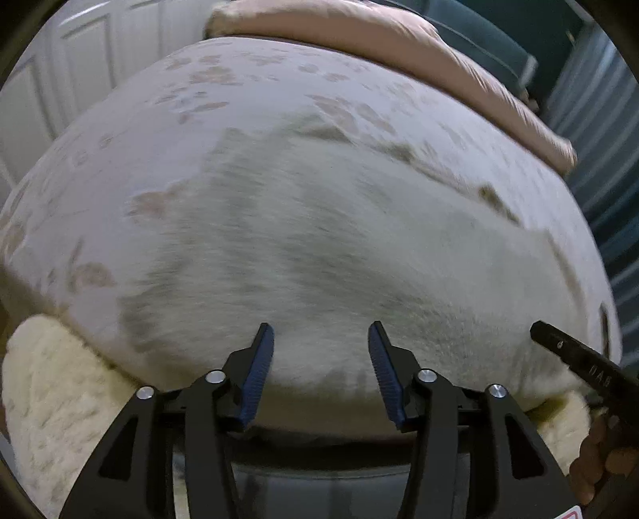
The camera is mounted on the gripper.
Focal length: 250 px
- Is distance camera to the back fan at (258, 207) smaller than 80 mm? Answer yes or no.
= Back fan not visible.
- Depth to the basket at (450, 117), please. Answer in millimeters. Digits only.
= No basket in this image.
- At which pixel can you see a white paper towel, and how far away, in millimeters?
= Can't see any white paper towel.
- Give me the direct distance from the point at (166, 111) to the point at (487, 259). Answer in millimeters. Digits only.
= 415
